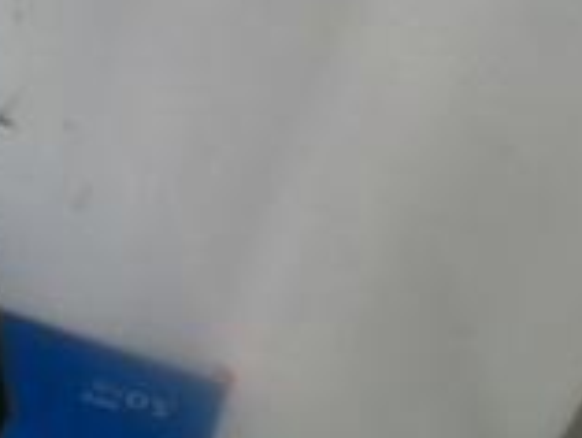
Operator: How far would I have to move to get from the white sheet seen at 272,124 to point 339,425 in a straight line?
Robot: 135 mm
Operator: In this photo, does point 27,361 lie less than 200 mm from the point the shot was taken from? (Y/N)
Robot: N
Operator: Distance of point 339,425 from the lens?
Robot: 346 mm
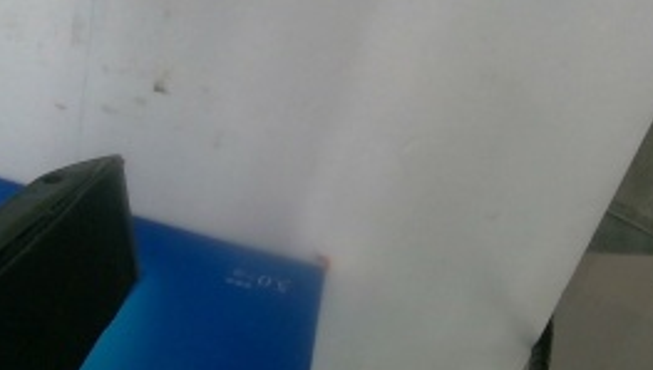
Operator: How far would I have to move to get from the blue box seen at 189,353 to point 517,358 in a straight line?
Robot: 212 mm
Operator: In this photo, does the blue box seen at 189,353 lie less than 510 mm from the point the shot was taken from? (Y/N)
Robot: Y
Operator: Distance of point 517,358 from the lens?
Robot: 345 mm
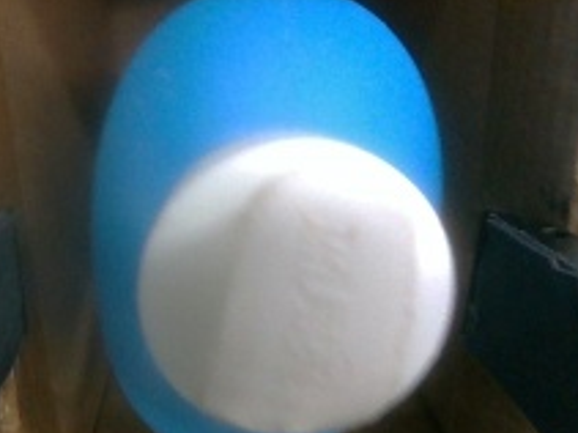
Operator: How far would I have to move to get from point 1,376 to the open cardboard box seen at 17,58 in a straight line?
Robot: 63 mm
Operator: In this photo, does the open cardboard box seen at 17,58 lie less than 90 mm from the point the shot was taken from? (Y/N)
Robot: N
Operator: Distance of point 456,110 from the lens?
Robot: 133 mm
